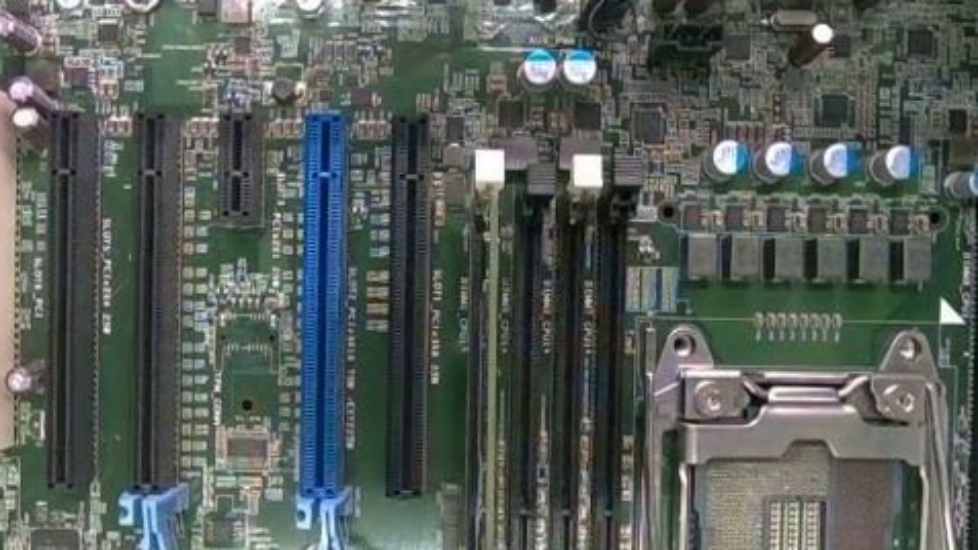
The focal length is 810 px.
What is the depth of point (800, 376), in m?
0.196
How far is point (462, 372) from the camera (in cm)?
19.8
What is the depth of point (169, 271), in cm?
19.7
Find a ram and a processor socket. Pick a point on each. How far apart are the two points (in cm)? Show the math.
Ram: at (480, 425), depth ≈ 19.7 cm
Processor socket: at (800, 532), depth ≈ 19.7 cm
Difference across the image ≈ 8.3 cm
Depth difference = 19.7 - 19.7 = 0.0 cm
Straight-line distance = √(difference across the image² + depth difference²) = √(8.3² + 0.0²) = 8.3 cm
